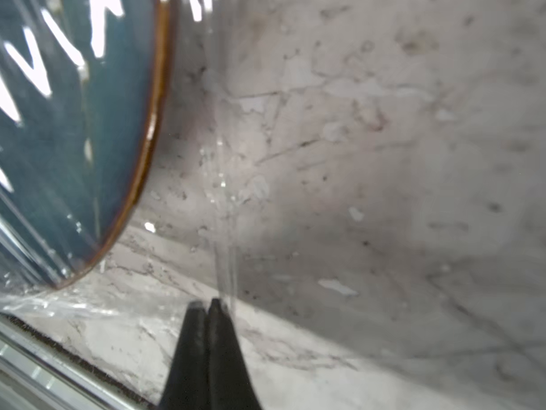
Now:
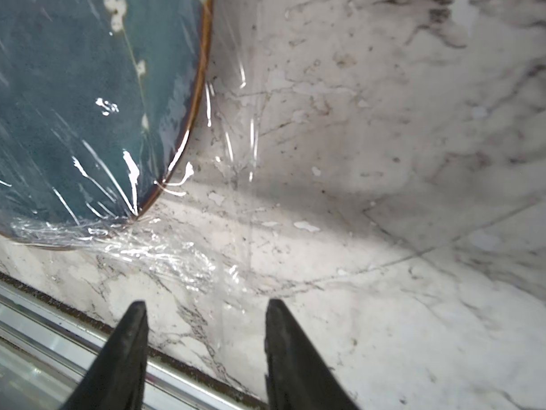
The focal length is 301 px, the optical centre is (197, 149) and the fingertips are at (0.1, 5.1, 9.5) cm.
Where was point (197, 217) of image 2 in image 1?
[183, 257]
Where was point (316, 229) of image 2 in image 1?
[351, 292]
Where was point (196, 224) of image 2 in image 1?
[182, 265]
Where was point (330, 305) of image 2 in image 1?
[366, 389]
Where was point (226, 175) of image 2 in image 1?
[221, 208]
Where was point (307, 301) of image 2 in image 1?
[332, 378]
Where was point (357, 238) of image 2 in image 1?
[415, 312]
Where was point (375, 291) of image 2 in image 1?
[437, 384]
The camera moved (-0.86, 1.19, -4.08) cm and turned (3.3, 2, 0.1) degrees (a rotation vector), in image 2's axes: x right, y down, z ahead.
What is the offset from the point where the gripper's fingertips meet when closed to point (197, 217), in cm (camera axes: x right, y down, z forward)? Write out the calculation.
Same point in image 1: (183, 257)
Lens distortion: small
Corrected for the turn = (183, 257) rotated by (-3.3, -2, -0.1) degrees = (172, 277)
Parallax in y = 277 - 217 = 60 px
Pixels from centre = 277 - 149 = 128 px
Depth = (focal length · move down - pixels from centre · move ahead) / parallax = (301 · 1.19 - 128 · (-4.08)) / 60 = (358.19 - (-522.24)) / 60 = 880.43 / 60 = 14.7 cm
Right of the camera ≈ 0.0 cm
Down from the camera ≈ 3.1 cm
From the fingertips = (right, down, depth) - fingertips = (0.0, 3.1, 14.7) - (0.1, 5.1, 9.5) = (-0.1, -2.0, 5.2) cm
Would closing now pinch that exact spot? no
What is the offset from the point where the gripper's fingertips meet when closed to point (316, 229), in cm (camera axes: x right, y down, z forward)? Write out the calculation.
Same point in image 1: (351, 292)
Lens distortion: small
Corrected for the turn = (351, 292) rotated by (-3.3, -2, -0.1) degrees = (343, 311)
Parallax in y = 311 - 229 = 82 px
Pixels from centre = 311 - 149 = 162 px
Depth = (focal length · move down - pixels from centre · move ahead) / parallax = (301 · 1.19 - 162 · (-4.08)) / 82 = (358.19 - (-660.96)) / 82 = 1019.15 / 82 = 12.4 cm
Right of the camera ≈ 4.9 cm
Down from the camera ≈ 3.1 cm
From the fingertips = (right, down, depth) - fingertips = (4.9, 3.1, 12.4) - (0.1, 5.1, 9.5) = (4.8, -2.0, 2.9) cm
Would closing now pinch that exact spot? no
